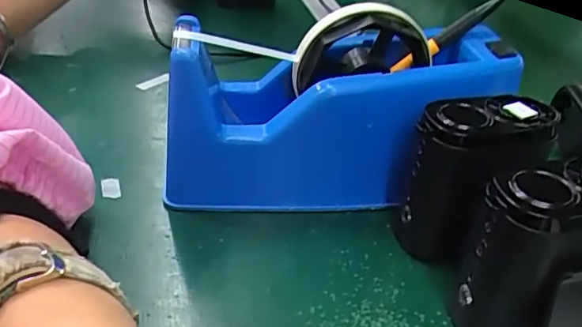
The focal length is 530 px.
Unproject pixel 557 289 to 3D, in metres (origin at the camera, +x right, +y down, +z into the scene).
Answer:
(0.106, 0.050, 0.211)

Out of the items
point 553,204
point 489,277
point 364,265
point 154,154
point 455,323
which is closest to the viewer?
point 553,204

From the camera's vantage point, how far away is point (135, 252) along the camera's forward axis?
0.911 feet

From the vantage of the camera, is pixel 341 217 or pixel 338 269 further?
pixel 341 217

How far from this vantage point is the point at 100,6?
523 mm

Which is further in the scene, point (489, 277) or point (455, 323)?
point (455, 323)

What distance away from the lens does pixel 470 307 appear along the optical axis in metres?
0.241

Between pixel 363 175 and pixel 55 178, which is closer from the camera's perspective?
pixel 55 178

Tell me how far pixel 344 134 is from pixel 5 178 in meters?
0.181

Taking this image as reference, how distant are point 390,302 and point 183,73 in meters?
0.152

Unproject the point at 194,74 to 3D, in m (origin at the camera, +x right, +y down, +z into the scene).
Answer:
(-0.047, -0.044, 0.261)

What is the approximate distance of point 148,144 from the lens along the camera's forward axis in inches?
14.35

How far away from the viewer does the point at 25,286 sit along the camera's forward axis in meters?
0.172

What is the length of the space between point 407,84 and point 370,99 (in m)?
0.022

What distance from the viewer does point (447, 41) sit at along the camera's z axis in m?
0.321

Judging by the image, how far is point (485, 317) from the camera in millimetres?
239

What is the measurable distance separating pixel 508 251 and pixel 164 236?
0.171m

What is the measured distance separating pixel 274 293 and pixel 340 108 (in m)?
0.106

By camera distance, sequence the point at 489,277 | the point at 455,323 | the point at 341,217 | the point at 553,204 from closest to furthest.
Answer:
the point at 553,204, the point at 489,277, the point at 455,323, the point at 341,217

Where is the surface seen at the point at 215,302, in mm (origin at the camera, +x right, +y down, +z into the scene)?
(-36, 67, 256)

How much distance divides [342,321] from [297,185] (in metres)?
0.125

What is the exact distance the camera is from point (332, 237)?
0.298 m

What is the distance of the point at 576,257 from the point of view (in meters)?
0.212
